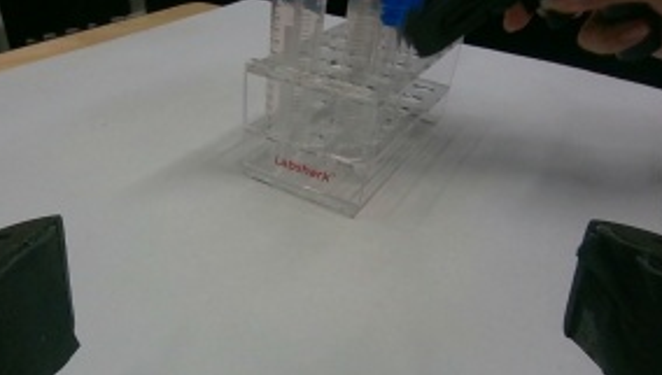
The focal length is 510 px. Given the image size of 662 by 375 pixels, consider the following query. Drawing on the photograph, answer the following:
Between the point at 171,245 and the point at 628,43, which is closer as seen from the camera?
the point at 171,245

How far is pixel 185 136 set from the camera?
0.35 meters

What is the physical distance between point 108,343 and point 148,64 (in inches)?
12.97

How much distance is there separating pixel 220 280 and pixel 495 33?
82.2 centimetres

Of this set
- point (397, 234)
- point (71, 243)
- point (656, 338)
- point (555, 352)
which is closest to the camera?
point (656, 338)

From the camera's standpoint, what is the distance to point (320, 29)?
29.7 cm

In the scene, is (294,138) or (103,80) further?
(103,80)

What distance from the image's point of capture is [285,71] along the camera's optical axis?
0.903 ft

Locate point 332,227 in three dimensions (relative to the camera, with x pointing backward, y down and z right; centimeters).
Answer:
(-28.5, 2.2, 0.0)

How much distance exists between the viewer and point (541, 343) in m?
0.23

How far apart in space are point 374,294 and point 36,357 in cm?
18.5

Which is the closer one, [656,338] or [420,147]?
[656,338]

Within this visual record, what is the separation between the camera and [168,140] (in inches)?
13.66

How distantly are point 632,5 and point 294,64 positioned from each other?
182 millimetres

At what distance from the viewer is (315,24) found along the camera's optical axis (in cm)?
29.0

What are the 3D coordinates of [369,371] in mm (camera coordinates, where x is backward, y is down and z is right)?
(-204, 75, 15)

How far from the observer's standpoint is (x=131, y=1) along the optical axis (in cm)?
256.9

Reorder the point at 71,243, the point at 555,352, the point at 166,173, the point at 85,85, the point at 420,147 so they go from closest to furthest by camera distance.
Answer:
the point at 555,352 < the point at 71,243 < the point at 166,173 < the point at 420,147 < the point at 85,85

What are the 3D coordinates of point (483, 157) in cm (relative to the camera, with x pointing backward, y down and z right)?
(-37.6, -2.1, 10.6)

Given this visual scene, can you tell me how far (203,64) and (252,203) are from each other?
233 millimetres

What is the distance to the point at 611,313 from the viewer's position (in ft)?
0.27

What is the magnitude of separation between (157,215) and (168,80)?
0.20 metres

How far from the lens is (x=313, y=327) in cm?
22.1
